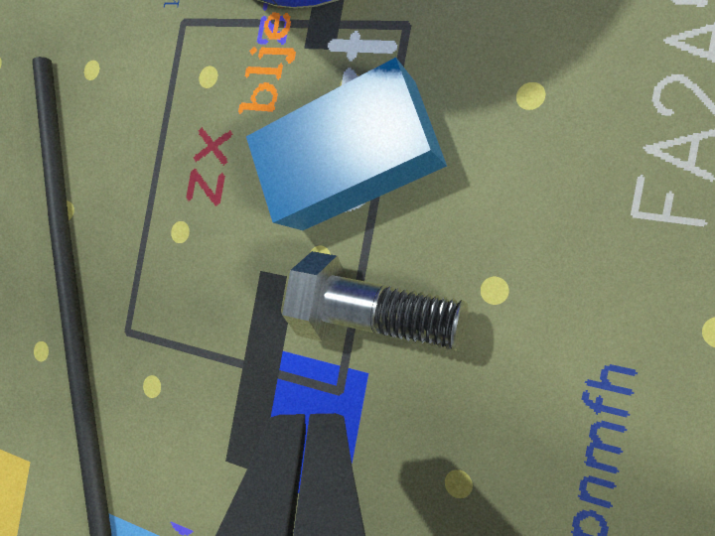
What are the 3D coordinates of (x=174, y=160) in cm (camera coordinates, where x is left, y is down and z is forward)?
(5.5, -3.3, 17.7)

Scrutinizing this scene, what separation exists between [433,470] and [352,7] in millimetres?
122

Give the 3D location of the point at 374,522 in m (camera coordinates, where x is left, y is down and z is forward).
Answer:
(-0.004, 0.064, 0.146)

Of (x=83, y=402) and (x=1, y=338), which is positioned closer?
(x=83, y=402)

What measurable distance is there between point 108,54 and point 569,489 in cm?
18.4

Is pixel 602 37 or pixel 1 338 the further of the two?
pixel 1 338

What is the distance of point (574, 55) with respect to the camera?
135 millimetres

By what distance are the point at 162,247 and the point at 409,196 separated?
78mm

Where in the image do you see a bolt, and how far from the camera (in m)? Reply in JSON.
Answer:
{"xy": [366, 306], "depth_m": 0.134}

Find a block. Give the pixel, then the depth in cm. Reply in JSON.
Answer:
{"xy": [346, 148], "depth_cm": 13.8}

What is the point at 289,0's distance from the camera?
6.10 inches

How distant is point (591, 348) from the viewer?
0.13 metres

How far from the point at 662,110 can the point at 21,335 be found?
20.0 centimetres

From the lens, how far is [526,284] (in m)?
0.14

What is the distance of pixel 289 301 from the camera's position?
0.14 meters

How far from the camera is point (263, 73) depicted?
167mm

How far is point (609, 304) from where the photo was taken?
0.13 meters

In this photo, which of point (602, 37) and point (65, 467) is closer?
point (602, 37)

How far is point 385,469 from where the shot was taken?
0.15 m
